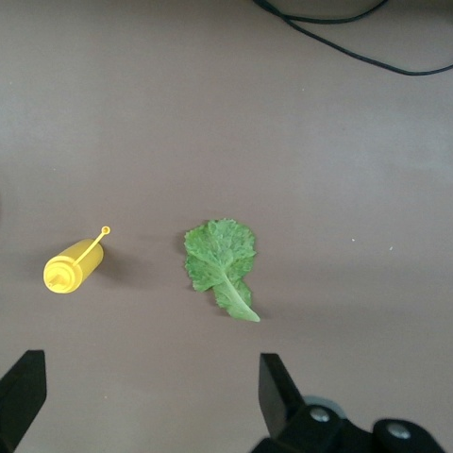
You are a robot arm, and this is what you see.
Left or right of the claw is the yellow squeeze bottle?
Confirmed: left.
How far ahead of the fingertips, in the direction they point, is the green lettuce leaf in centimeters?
Around 40.2 centimeters forward.
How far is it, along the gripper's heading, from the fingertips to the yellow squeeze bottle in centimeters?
That'd be 27.4 centimeters.
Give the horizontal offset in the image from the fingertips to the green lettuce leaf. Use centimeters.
For the green lettuce leaf: 7.7 centimeters to the right.
